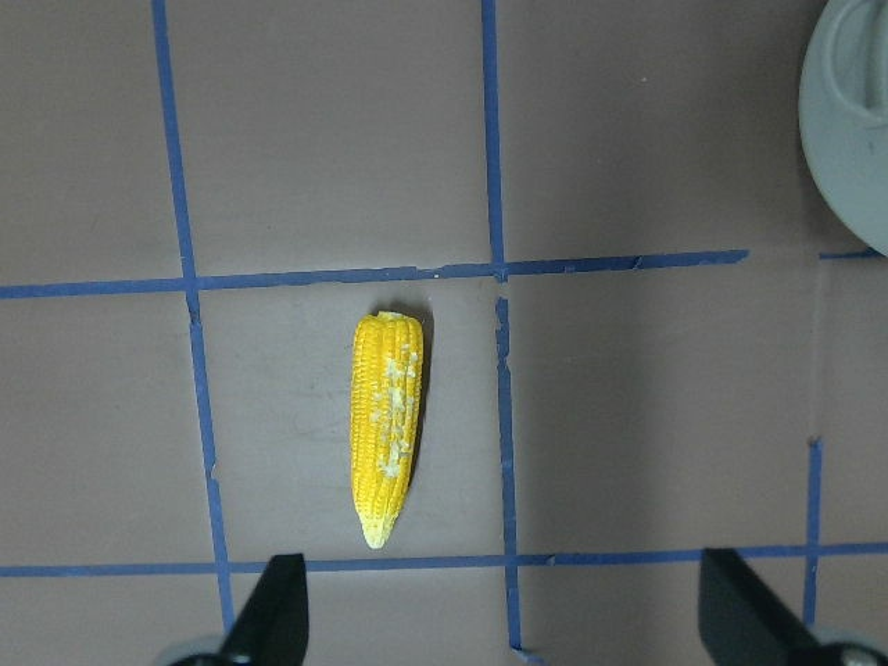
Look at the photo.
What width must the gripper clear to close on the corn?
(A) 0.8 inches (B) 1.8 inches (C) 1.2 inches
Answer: (B) 1.8 inches
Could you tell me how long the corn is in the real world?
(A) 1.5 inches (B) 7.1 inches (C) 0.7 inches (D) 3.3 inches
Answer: (B) 7.1 inches
